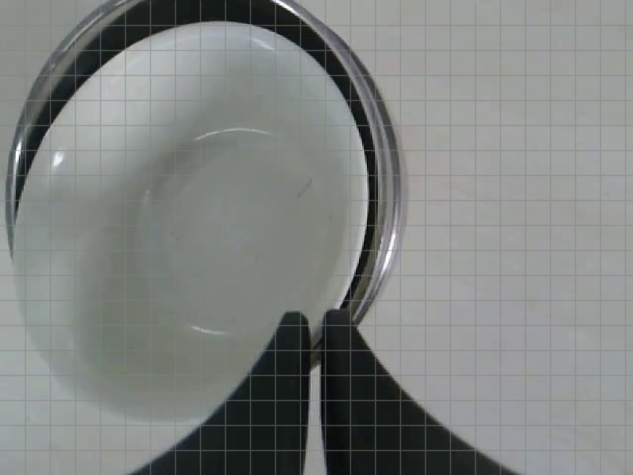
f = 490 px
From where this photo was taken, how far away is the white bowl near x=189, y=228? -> ~21.4 centimetres
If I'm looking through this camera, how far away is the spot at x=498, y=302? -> ~19.3 centimetres
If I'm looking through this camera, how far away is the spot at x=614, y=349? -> ~18.0 centimetres
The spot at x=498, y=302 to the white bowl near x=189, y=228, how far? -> ~13.3 centimetres
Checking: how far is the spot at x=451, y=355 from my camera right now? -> ~19.9 centimetres
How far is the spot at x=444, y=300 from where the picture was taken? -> ~20.0 centimetres
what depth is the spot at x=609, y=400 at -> ~18.0 centimetres
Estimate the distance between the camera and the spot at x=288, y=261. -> ~20.3 centimetres
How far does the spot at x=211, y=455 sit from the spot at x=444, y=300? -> ~15.3 centimetres
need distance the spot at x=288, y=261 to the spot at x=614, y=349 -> ~12.6 centimetres
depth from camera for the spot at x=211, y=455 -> ~6.3 centimetres
